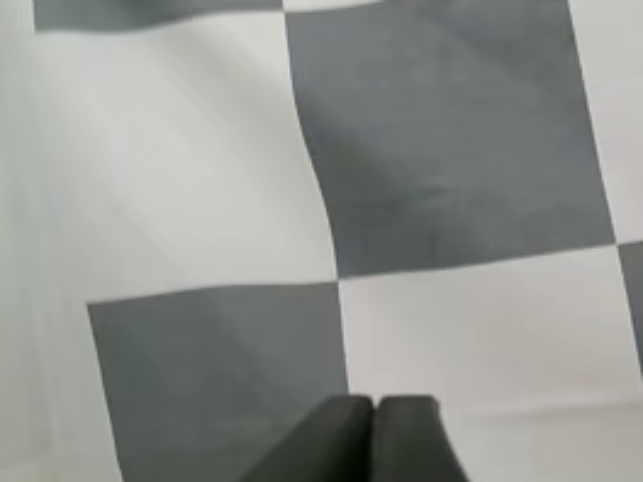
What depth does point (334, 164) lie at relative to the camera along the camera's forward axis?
528 millimetres

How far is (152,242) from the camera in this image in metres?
0.558

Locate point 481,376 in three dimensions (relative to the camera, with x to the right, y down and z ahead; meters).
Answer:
(0.085, 0.071, 0.500)

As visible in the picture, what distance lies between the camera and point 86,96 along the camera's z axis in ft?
1.878

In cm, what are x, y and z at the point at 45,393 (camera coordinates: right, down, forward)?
(-15.6, 8.7, 58.4)

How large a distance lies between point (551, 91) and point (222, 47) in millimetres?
188

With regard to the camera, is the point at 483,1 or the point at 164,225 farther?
the point at 164,225

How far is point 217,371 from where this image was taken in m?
0.545

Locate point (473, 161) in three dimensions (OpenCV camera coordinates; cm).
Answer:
(8.3, -4.3, 50.7)

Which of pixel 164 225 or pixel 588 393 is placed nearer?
pixel 588 393

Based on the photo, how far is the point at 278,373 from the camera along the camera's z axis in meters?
0.532

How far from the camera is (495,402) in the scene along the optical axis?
0.497m

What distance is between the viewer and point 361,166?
524 millimetres

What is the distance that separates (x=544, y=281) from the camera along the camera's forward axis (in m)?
0.492

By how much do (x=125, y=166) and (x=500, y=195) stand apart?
21.6 centimetres

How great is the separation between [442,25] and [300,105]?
9.0 cm

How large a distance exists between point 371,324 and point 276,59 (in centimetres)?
15.8

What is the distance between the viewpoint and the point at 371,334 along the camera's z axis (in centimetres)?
51.8

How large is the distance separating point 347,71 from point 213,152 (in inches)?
3.47

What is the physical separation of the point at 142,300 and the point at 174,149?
8.7 cm
